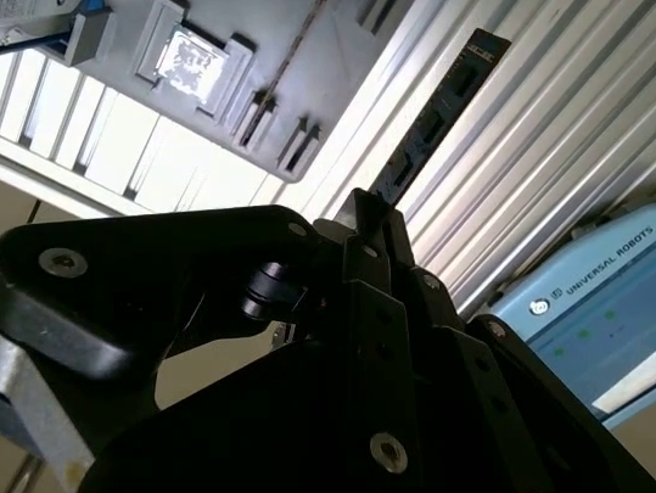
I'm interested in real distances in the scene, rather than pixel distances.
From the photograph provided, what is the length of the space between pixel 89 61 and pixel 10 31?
0.09 meters

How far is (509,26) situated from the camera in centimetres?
31.6

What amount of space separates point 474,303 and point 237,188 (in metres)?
0.23

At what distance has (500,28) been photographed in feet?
1.04

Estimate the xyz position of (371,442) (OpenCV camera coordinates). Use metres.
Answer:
(0.006, 0.026, 0.063)

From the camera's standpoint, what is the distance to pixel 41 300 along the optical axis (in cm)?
6.8

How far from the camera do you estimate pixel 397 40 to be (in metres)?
0.32

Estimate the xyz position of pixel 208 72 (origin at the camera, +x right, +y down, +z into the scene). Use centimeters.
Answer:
(-7.7, -11.3, 31.4)

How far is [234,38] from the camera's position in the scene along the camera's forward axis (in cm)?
31.1

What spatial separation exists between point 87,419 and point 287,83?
0.29 metres

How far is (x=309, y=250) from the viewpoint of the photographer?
108 mm

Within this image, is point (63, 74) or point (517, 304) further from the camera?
point (517, 304)

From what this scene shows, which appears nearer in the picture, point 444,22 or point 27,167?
point 444,22

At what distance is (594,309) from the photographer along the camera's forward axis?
1.320 ft

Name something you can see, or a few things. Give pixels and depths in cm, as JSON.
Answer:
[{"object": "light-blue teach pendant", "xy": [603, 304], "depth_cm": 39.9}]

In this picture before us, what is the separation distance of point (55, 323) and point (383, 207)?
10.1 centimetres

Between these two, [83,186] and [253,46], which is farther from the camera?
[83,186]

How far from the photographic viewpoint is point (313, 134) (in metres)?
0.34
